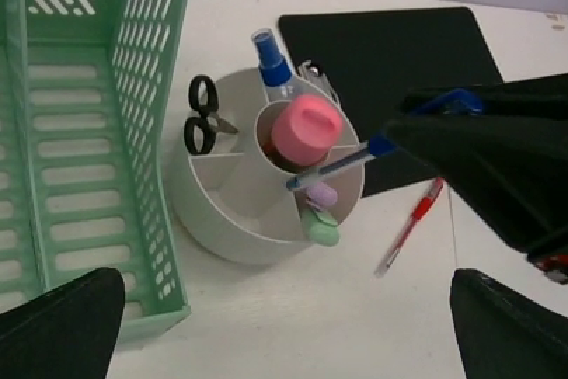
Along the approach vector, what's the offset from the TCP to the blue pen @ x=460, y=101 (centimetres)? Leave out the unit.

9.0

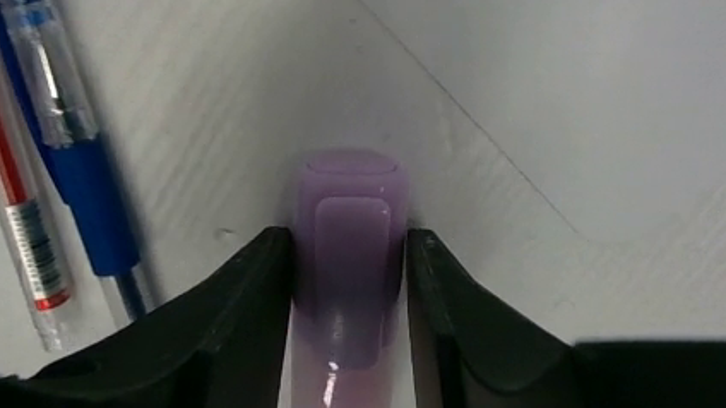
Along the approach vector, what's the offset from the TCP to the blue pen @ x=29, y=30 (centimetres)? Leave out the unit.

1.8

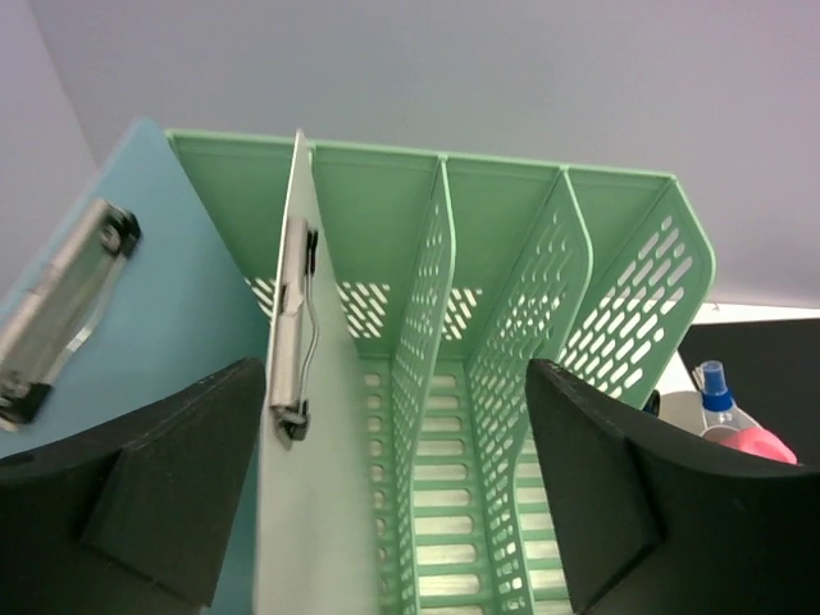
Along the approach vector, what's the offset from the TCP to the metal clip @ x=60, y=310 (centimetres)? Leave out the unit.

3.9

